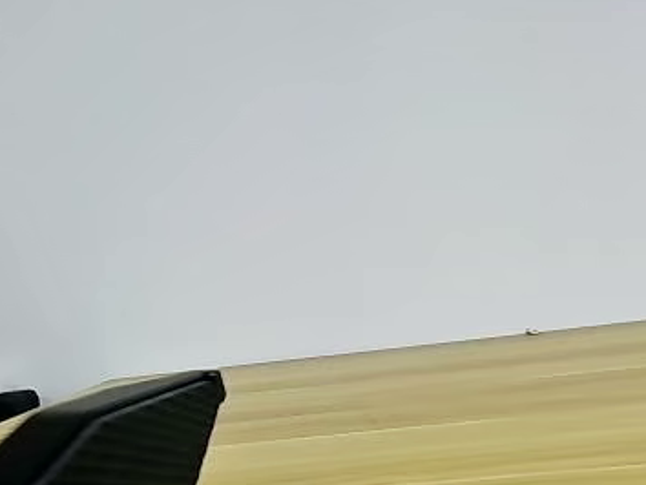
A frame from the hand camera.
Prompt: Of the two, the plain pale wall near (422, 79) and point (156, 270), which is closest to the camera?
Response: the plain pale wall near (422, 79)

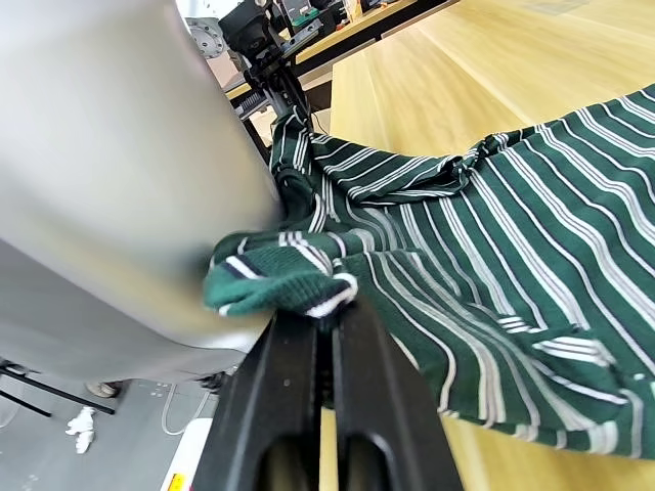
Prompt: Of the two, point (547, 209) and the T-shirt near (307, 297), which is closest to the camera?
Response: the T-shirt near (307, 297)

